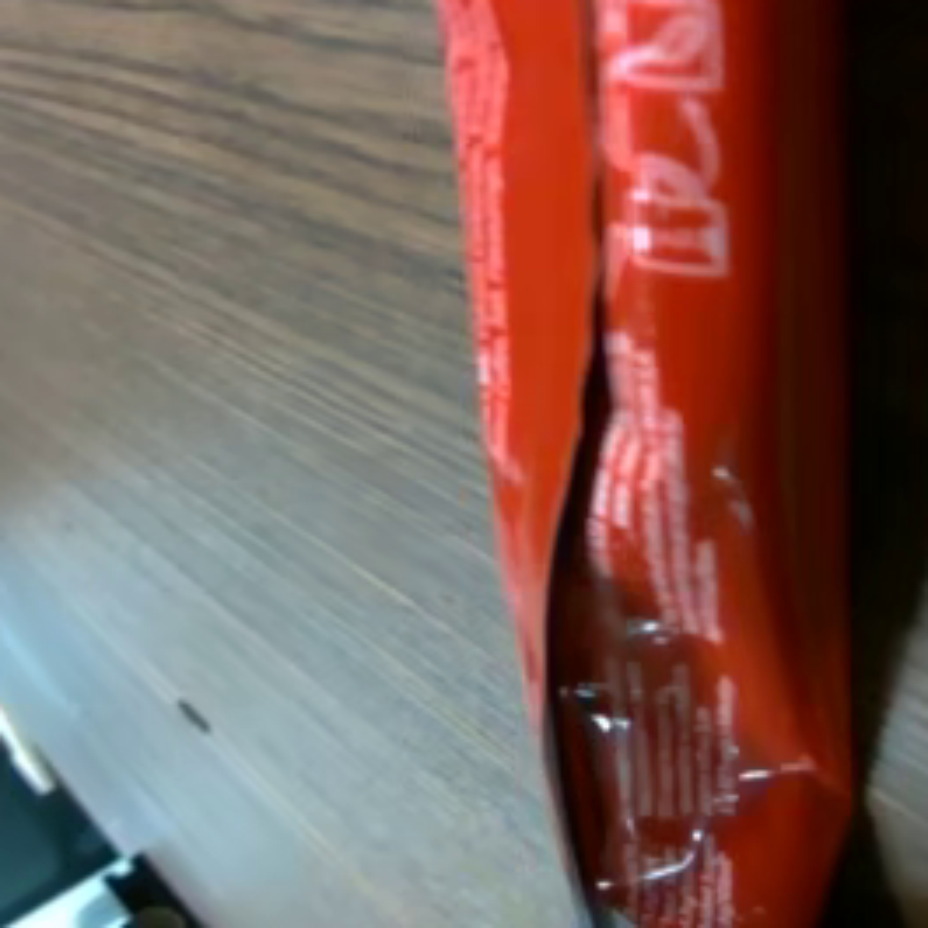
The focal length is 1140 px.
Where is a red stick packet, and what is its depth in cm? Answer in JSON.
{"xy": [635, 26], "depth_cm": 4.8}
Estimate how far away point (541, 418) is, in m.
0.065
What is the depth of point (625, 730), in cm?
7.6
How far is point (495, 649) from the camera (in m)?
0.116
